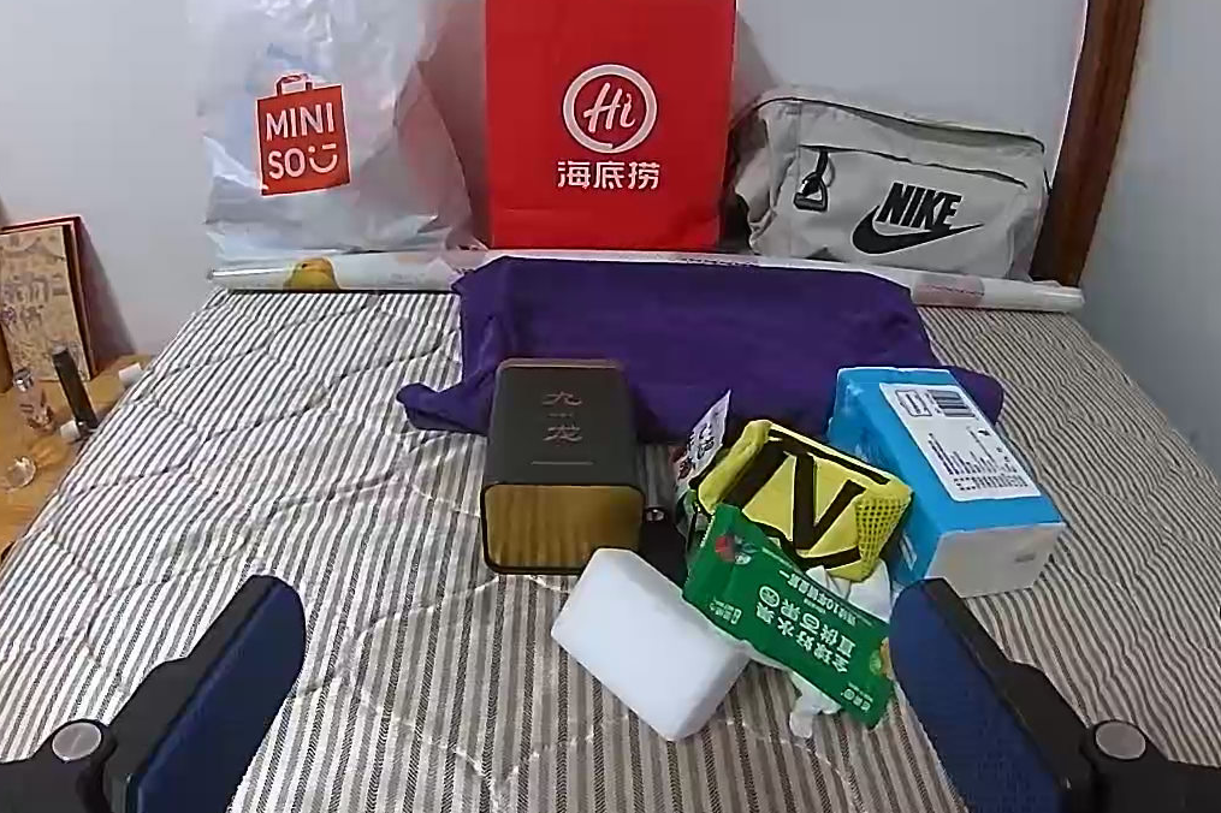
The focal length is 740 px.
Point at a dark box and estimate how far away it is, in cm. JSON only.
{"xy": [563, 463], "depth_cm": 36.2}
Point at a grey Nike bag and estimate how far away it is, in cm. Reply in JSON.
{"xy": [894, 199], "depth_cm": 66.6}
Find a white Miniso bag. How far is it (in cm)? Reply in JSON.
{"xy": [322, 96], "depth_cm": 56.6}
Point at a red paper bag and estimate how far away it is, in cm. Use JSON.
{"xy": [611, 108], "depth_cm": 64.5}
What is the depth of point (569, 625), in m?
0.319
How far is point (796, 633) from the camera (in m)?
0.300
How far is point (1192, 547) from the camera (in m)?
0.391
